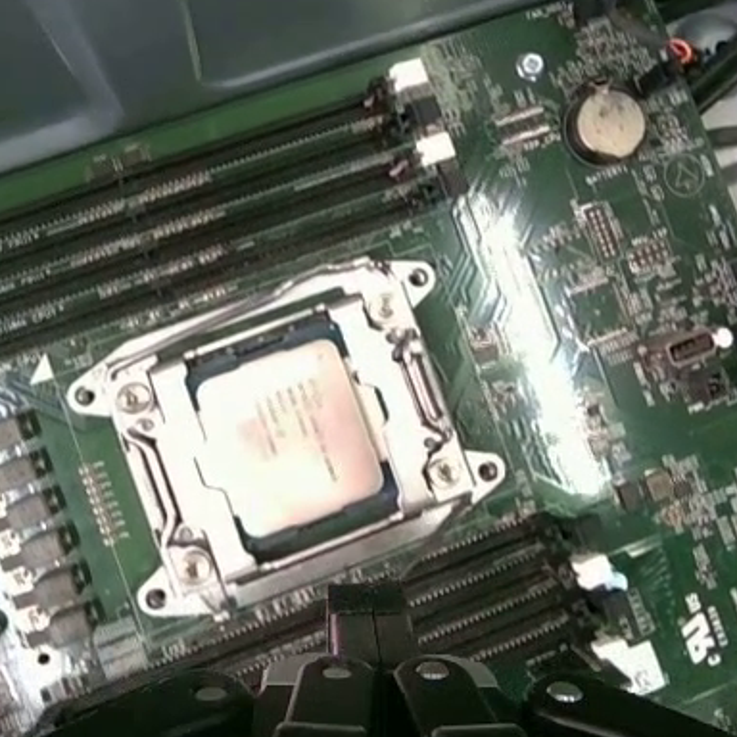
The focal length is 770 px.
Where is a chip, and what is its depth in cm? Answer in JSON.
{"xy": [283, 423], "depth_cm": 19.5}
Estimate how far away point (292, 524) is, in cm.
19.4
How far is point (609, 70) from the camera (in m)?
0.219
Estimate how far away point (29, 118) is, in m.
0.185
